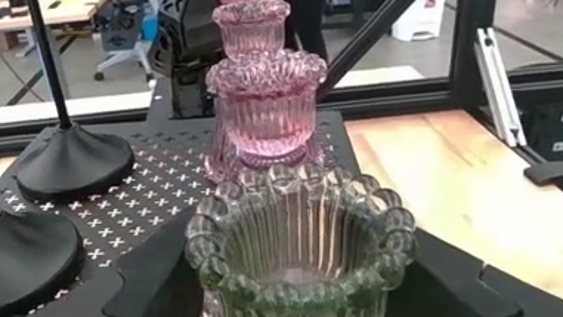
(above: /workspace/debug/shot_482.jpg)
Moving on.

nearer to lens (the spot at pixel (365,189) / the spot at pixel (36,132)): The spot at pixel (365,189)
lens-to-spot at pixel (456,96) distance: 66.1 centimetres
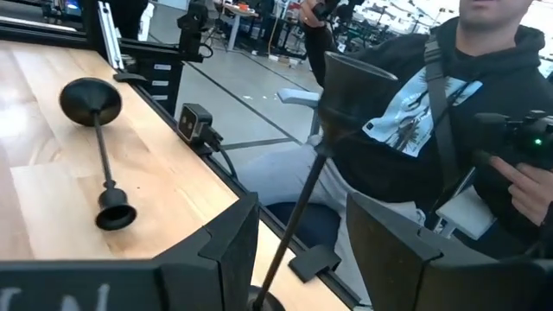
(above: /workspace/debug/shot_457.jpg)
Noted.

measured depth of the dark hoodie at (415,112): 60.2 centimetres
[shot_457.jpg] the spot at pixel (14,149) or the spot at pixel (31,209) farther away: The spot at pixel (14,149)
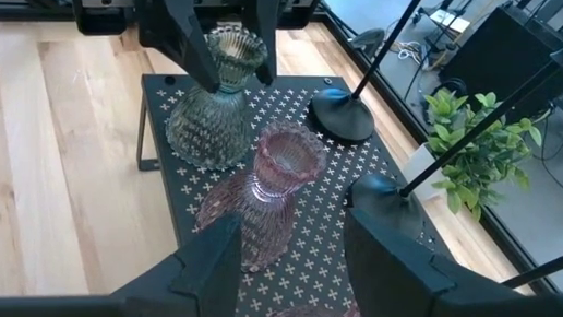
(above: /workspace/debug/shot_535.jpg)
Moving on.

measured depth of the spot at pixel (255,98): 33.9 centimetres
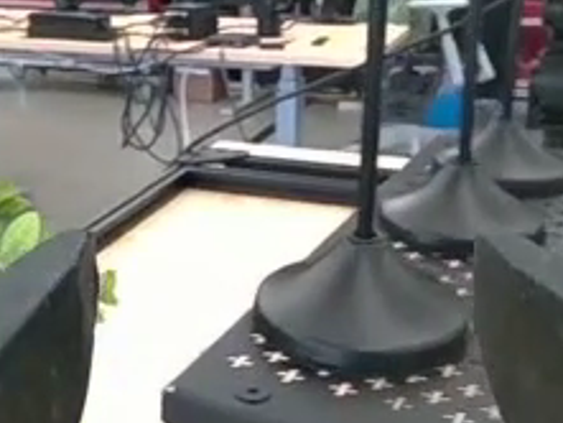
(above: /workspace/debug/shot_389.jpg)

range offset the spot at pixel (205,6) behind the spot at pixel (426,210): 197.2 centimetres
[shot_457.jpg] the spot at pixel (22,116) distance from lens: 35.1 centimetres
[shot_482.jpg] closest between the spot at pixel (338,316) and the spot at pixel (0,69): The spot at pixel (338,316)
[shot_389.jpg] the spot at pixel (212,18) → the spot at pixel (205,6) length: 4.4 centimetres
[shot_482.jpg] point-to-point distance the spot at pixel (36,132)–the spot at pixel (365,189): 65.2 centimetres
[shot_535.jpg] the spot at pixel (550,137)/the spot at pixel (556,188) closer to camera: The spot at pixel (556,188)
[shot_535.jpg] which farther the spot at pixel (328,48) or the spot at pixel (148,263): The spot at pixel (328,48)
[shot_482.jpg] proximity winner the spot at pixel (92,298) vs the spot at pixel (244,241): The spot at pixel (92,298)
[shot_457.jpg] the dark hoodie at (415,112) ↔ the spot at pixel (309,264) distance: 46.2 centimetres
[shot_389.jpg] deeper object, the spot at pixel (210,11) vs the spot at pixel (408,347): The spot at pixel (210,11)
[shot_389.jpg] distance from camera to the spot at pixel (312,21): 257.6 centimetres
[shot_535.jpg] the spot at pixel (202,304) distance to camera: 5.7 centimetres
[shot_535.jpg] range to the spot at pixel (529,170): 227.5 centimetres
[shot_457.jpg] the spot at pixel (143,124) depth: 43.4 centimetres
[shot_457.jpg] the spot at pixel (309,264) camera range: 28.5 centimetres
